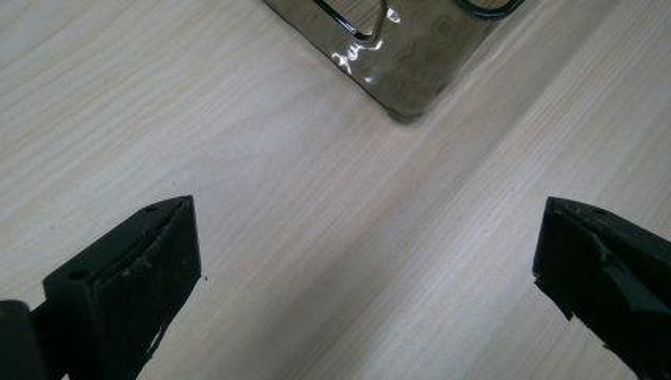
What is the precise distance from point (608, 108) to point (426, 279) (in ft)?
0.469

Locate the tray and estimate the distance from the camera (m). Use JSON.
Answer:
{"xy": [410, 75], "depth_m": 0.140}

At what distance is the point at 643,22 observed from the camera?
0.677 feet

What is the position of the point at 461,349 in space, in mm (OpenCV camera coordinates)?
(55, 69, 148)

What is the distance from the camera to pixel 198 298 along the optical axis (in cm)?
14.3

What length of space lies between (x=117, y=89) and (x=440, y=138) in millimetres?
159

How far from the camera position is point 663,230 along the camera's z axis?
0.173 m

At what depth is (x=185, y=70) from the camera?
0.169m

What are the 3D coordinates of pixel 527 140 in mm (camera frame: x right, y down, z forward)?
(100, -26, 178)

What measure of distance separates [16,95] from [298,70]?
5.14 inches

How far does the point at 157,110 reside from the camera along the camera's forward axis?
6.40 inches

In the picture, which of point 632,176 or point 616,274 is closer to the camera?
point 616,274

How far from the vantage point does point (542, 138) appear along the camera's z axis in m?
0.179

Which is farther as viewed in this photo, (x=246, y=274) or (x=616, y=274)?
(x=246, y=274)

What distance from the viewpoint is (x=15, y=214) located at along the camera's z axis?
0.474 feet

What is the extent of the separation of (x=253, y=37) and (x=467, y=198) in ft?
0.444

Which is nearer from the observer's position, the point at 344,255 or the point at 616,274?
the point at 616,274

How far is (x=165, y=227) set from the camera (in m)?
0.074
